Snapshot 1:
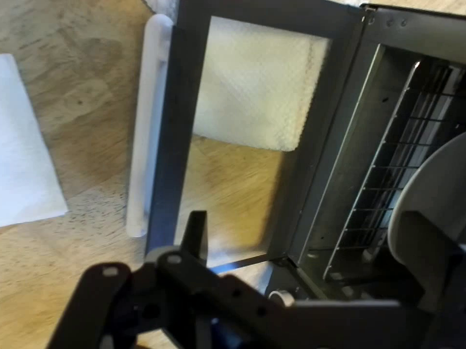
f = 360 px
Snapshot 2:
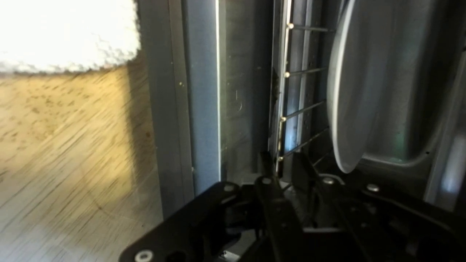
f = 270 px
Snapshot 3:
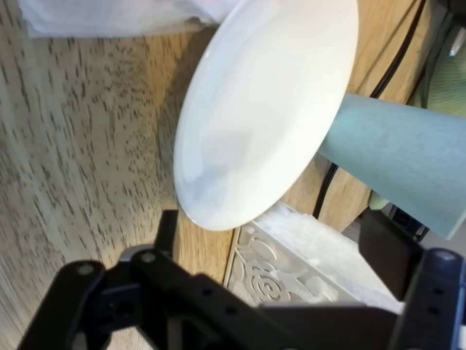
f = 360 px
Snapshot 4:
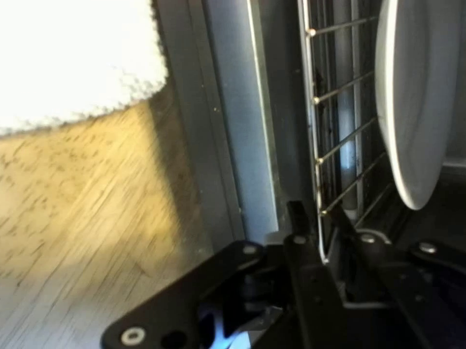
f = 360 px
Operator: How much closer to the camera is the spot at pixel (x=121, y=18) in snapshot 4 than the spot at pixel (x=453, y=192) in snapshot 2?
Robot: 70 millimeters
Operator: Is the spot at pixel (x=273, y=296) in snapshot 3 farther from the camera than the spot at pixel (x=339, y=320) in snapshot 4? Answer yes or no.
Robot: yes
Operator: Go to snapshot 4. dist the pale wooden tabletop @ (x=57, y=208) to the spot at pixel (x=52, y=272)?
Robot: 26 millimeters
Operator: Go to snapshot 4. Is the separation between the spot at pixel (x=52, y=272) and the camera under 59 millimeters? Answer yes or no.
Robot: no
